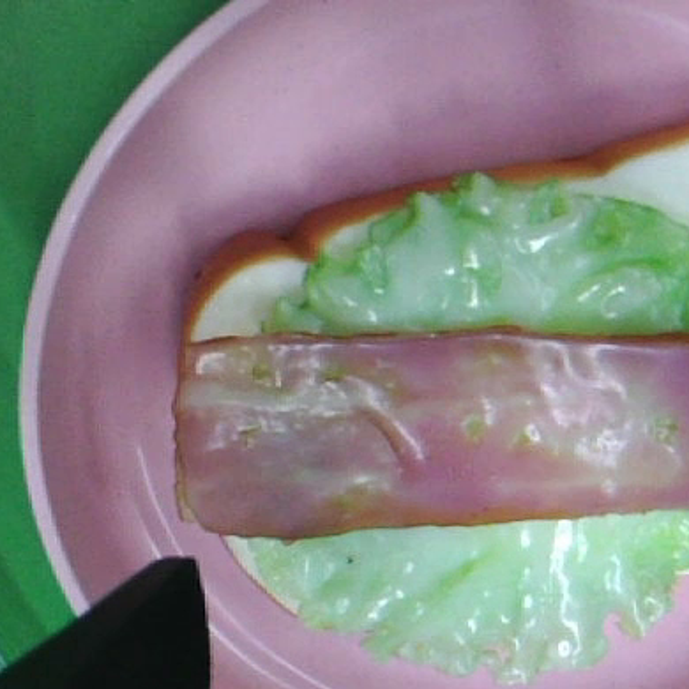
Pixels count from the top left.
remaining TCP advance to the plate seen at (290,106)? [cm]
8.1 centimeters

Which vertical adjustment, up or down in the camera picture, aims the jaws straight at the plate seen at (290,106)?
up

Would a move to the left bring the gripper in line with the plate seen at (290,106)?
yes

